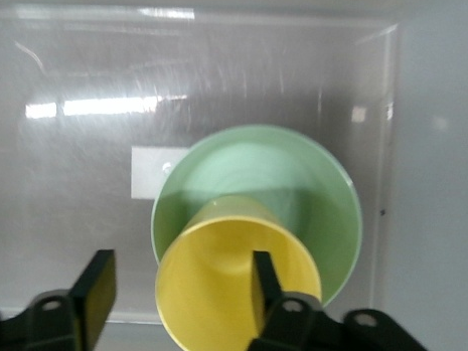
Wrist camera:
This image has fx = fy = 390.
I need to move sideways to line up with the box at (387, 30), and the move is 128 millimeters to the right.
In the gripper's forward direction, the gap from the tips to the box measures 100 millimeters.
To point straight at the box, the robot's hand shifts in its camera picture up.
